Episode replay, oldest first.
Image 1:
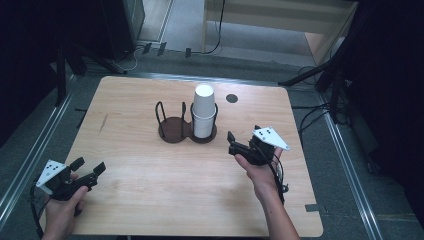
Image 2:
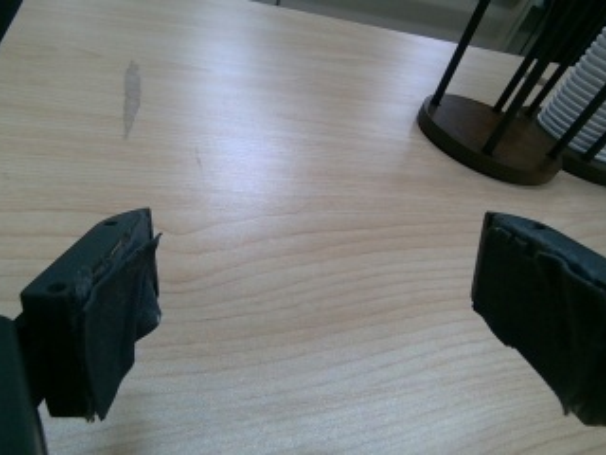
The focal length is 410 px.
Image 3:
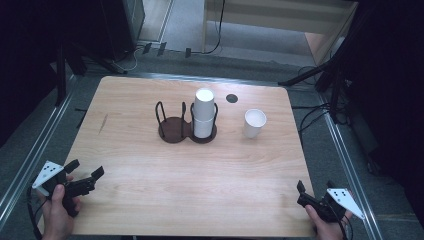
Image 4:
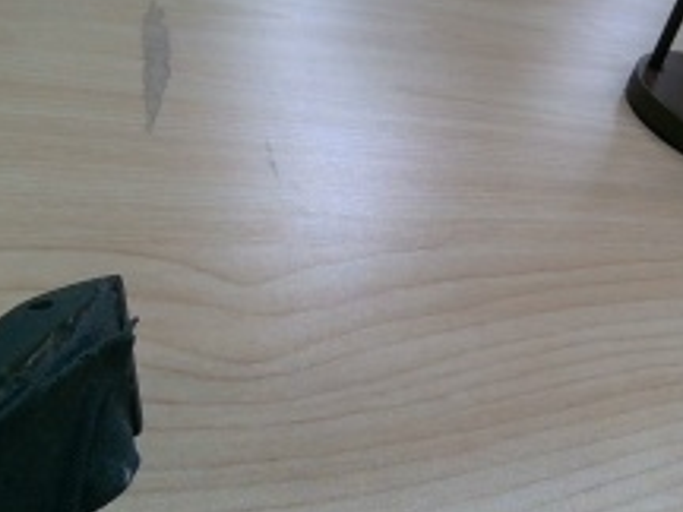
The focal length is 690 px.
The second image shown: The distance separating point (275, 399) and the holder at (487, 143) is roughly 22.8 centimetres.
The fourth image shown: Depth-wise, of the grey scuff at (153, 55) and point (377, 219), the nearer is point (377, 219).
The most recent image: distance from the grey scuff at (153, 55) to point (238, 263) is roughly 10.9 centimetres
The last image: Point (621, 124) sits 28.8 centimetres from the camera.
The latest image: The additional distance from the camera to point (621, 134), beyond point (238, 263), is 10.3 centimetres.
